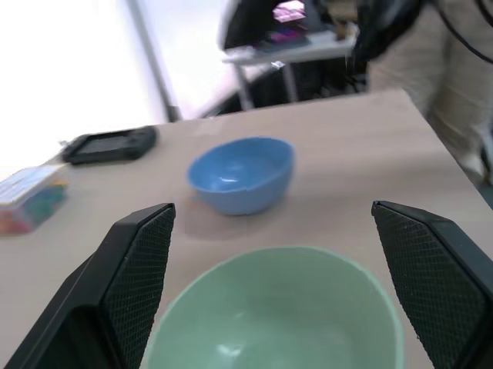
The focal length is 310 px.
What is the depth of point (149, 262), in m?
0.077
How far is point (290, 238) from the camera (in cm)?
31.3
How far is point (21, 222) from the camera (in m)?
0.477
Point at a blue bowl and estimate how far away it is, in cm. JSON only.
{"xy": [240, 177], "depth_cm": 42.7}
